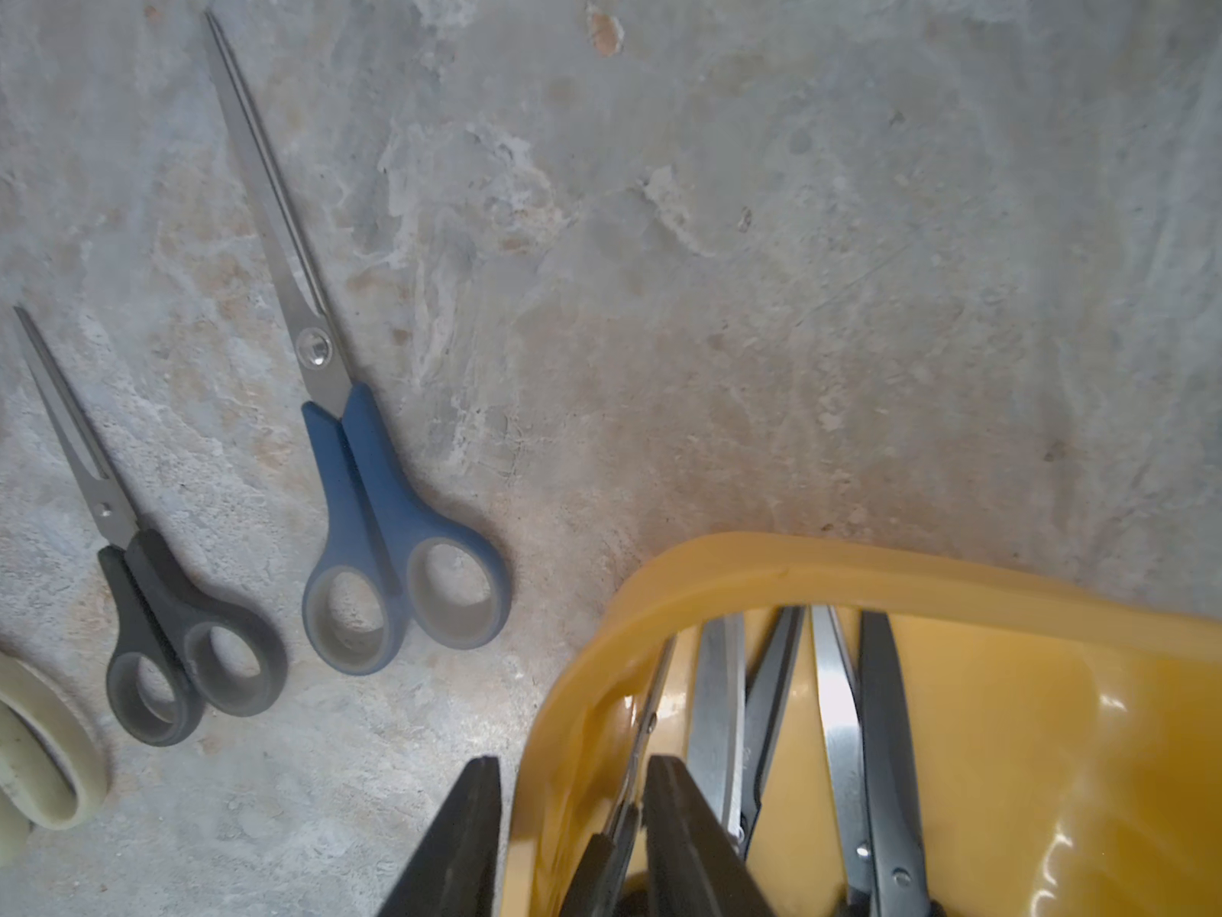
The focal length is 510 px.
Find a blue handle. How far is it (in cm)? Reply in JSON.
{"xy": [388, 529], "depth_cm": 15.5}
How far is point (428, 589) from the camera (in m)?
0.162
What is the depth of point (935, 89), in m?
0.121
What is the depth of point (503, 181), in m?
0.139
